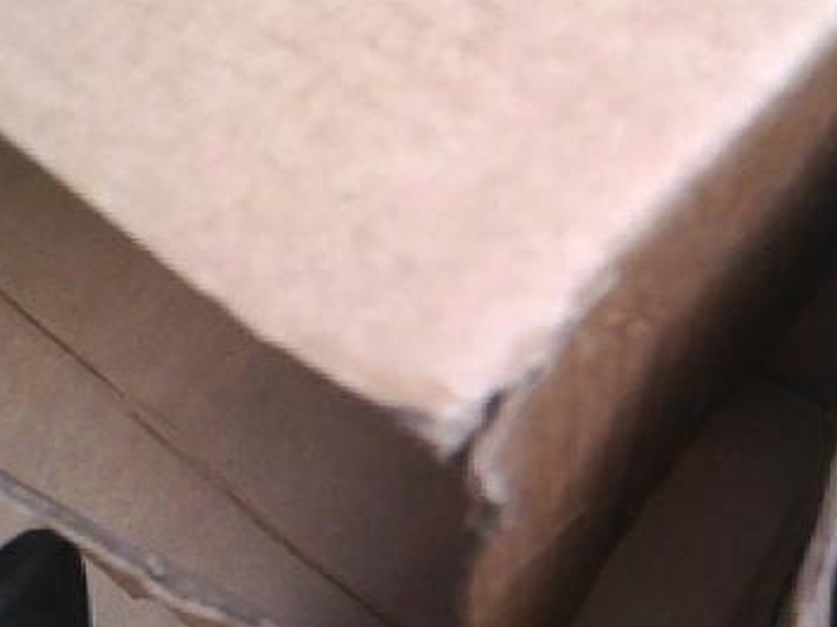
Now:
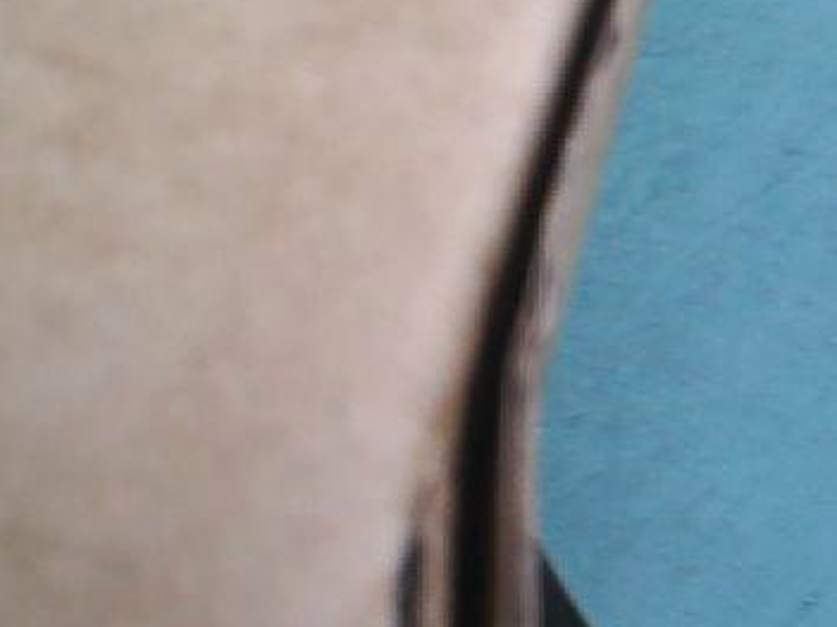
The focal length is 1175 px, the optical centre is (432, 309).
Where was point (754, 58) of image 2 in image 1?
out of view
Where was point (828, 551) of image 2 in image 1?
out of view
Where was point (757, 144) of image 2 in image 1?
out of view
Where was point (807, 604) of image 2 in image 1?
out of view
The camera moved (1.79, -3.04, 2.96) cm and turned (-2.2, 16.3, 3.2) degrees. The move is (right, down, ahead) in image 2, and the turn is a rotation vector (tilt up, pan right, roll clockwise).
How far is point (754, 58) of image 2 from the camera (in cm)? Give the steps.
Match in image 1: out of view, so can't triangulate
Depth by eye ~ 29.2 cm
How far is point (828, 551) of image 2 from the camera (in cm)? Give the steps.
Match in image 1: out of view, so can't triangulate
Depth by eye ~ 25.5 cm
